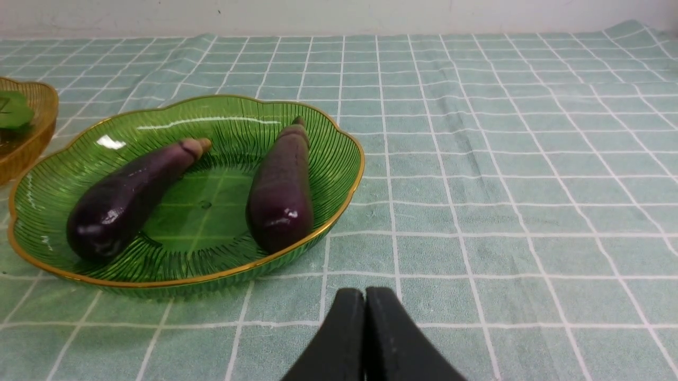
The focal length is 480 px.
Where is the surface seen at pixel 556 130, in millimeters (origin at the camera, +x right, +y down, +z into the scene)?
(204, -68, 477)

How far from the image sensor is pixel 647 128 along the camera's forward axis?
0.476 metres

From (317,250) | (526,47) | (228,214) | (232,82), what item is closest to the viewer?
(317,250)

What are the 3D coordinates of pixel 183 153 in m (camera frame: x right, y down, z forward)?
(-0.139, -0.038, 0.401)

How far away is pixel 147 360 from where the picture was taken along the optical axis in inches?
10.48

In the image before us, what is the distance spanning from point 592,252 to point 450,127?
201 millimetres

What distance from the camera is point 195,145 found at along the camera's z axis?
41.7 centimetres

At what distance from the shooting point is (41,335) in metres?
0.281

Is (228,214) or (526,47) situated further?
(526,47)

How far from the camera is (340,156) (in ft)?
1.308

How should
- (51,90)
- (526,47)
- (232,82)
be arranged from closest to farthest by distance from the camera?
(51,90) < (232,82) < (526,47)

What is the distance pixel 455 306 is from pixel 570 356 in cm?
6.7

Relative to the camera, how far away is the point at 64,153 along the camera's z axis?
0.384 metres

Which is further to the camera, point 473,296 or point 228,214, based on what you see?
point 228,214

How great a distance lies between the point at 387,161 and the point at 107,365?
0.270 metres

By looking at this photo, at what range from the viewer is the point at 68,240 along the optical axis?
31.5cm

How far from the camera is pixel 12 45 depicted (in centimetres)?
72.3

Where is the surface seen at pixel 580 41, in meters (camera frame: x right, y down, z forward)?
(0.333, -0.228, 0.697)

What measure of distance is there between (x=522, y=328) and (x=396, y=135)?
0.807 feet

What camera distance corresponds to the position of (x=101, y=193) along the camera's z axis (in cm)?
32.7

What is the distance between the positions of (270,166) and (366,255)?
95 millimetres

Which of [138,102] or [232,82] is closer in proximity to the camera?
[138,102]

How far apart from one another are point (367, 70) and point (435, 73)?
0.087 m
